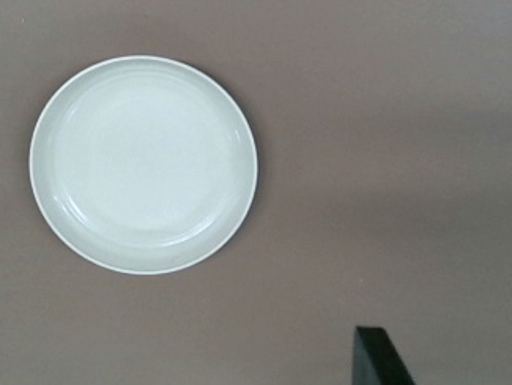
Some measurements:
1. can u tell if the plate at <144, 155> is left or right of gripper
Left
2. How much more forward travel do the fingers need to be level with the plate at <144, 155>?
Approximately 39.0 cm
